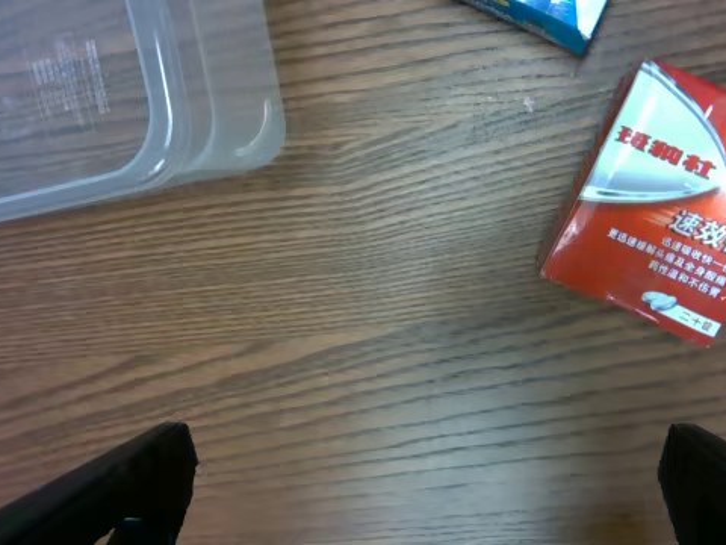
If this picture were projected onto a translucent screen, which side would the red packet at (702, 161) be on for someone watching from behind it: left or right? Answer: left
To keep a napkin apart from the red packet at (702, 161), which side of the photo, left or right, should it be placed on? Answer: left
